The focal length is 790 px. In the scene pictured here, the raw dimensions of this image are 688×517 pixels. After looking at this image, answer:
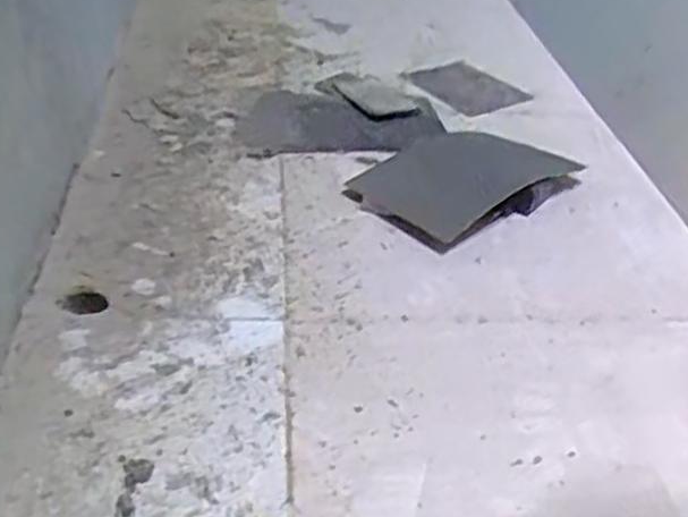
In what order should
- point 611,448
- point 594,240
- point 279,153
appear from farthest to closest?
point 279,153 → point 594,240 → point 611,448

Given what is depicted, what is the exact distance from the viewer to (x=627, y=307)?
675 millimetres

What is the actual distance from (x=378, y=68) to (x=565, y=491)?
700 mm

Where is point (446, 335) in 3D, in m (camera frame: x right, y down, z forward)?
(0.081, 0.061, 0.630)

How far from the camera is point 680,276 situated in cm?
71.6

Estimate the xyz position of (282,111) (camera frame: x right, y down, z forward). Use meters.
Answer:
(-0.073, -0.176, 0.948)

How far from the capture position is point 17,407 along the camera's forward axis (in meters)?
0.53

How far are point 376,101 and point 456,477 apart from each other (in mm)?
579

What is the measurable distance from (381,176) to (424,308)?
0.21 meters

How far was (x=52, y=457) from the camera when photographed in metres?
0.50

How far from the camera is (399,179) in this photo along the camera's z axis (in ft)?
2.64

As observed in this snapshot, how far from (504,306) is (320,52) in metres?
0.57

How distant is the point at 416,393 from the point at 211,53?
685 mm

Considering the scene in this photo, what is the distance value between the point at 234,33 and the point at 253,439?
78.6 cm

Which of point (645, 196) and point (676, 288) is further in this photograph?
point (645, 196)

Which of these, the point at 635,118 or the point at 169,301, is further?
the point at 635,118

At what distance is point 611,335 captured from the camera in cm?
64.5

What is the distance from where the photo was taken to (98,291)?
0.64 metres

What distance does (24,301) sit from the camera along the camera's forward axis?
0.60m

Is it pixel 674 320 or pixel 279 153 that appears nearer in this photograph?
pixel 674 320

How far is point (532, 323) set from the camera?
0.65 metres

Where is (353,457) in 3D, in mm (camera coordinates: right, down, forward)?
(6, 132, 524)

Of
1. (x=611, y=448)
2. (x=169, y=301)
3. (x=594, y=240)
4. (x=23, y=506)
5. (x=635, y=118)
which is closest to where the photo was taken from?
(x=23, y=506)
